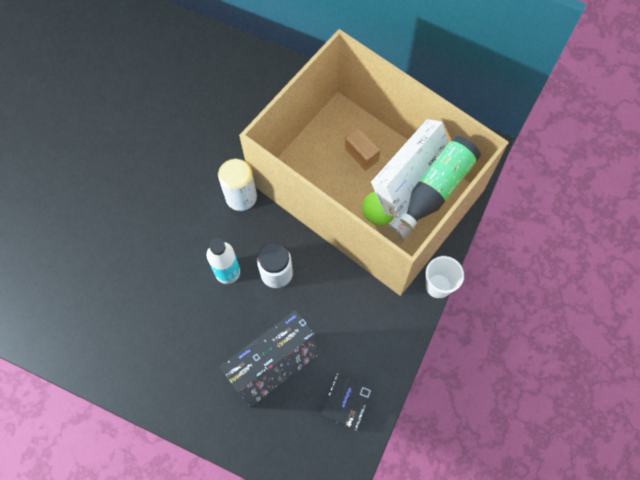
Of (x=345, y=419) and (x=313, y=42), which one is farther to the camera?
(x=313, y=42)

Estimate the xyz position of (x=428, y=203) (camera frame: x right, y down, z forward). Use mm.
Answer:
(199, -67, 1343)

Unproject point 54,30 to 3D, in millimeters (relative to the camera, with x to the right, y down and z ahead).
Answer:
(-620, -489, 1706)

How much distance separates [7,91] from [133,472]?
1095 mm

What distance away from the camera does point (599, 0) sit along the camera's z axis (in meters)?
2.608

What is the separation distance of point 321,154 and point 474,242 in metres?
0.882

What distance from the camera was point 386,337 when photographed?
145.4cm

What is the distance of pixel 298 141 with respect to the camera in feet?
5.249

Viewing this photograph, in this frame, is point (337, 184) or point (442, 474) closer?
point (337, 184)

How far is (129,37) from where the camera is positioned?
1698mm

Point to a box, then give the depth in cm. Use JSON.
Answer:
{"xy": [409, 167], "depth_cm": 136.1}

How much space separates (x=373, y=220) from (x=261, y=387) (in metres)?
0.382

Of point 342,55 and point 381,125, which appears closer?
point 342,55

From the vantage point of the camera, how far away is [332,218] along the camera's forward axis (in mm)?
1383

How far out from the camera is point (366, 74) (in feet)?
4.903

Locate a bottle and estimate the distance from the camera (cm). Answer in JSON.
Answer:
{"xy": [441, 180], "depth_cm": 134.6}

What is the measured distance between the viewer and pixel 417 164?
137.6 cm

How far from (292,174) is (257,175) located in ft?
0.560

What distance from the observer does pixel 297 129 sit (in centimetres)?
157.8
